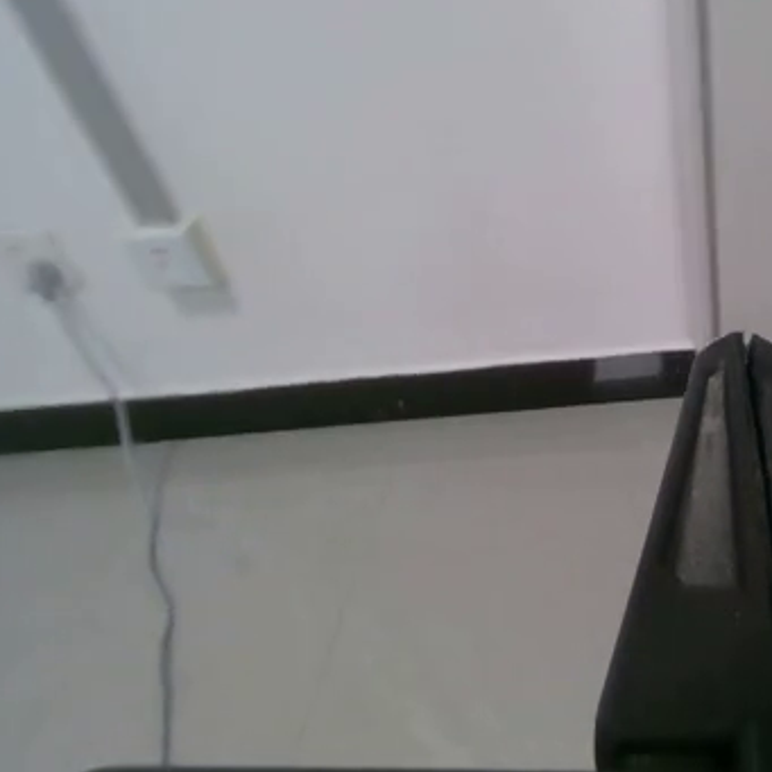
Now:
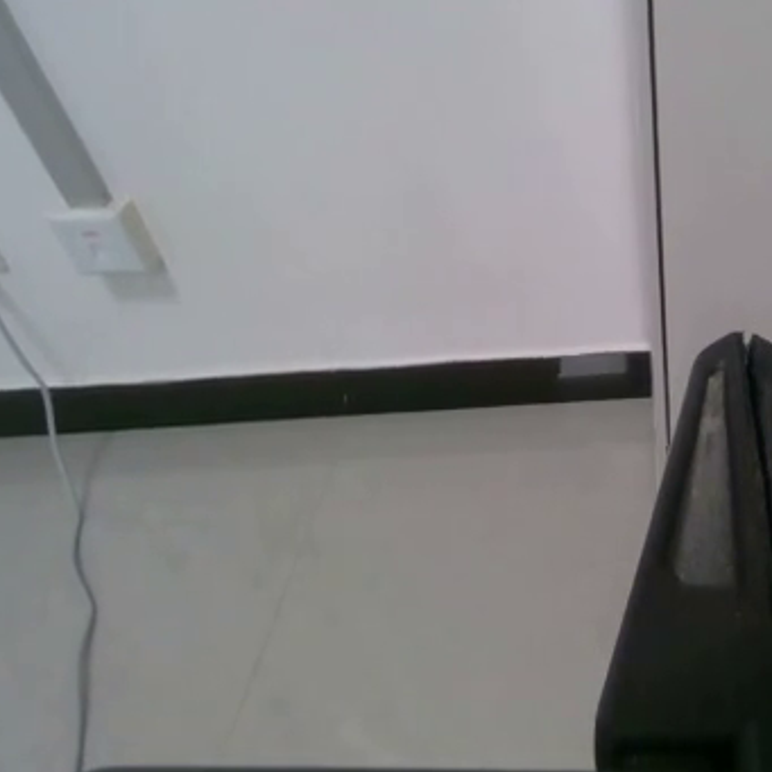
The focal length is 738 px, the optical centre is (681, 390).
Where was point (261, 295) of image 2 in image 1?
[318, 305]
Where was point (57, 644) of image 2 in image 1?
[139, 643]
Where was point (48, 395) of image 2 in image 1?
[121, 406]
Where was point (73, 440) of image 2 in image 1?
[144, 449]
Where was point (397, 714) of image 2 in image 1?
[461, 709]
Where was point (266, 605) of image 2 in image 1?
[331, 605]
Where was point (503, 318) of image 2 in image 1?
[551, 320]
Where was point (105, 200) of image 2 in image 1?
[172, 219]
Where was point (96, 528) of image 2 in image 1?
[169, 533]
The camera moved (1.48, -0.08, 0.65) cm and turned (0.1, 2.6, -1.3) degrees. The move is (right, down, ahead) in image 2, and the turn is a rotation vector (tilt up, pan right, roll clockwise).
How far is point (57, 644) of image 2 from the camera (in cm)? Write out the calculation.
Same point in image 1: (139, 643)
Lens distortion: too large to triangulate
Estimated depth ≈ 67.1 cm
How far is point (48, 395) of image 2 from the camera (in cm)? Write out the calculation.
Same point in image 1: (121, 406)
Lens distortion: too large to triangulate
Estimated depth ≈ 81.3 cm
